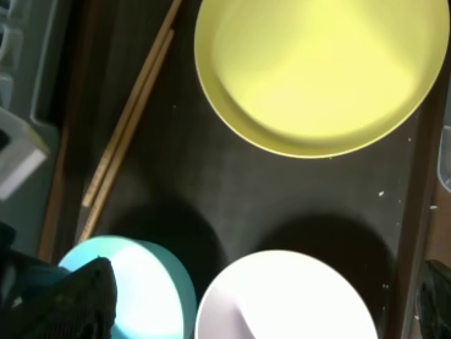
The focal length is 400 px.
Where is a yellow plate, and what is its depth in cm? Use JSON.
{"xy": [323, 29], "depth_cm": 30.5}
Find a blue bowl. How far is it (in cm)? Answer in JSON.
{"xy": [155, 299], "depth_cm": 32.6}
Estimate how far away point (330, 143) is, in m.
0.294
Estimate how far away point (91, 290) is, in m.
0.083
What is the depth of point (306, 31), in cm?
30.9
